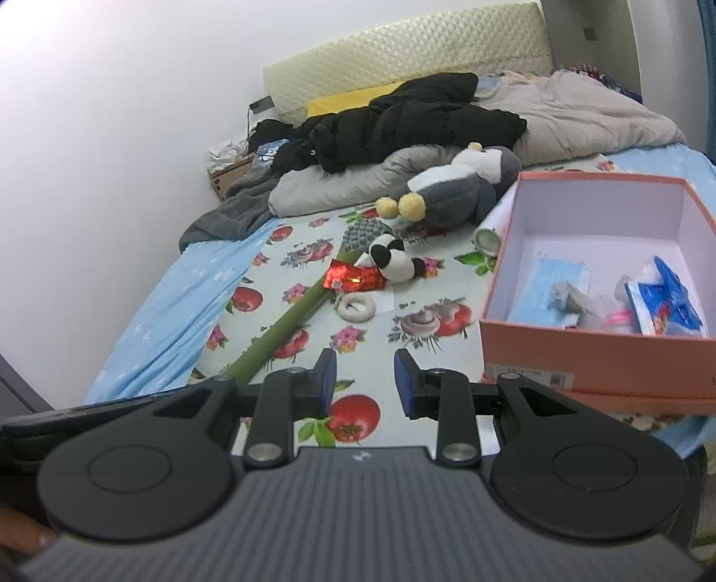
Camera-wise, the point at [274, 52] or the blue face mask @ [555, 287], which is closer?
blue face mask @ [555, 287]
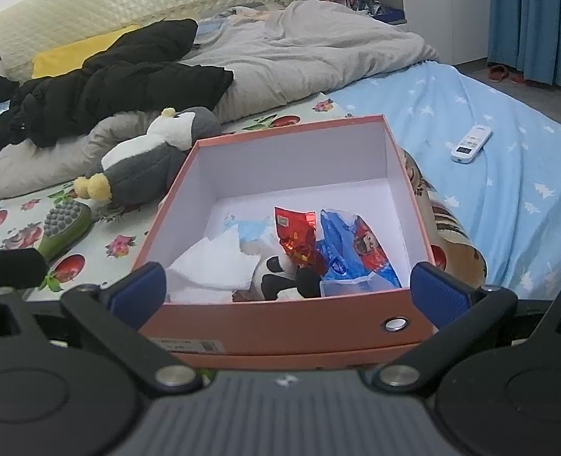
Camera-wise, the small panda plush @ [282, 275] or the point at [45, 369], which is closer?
point at [45, 369]
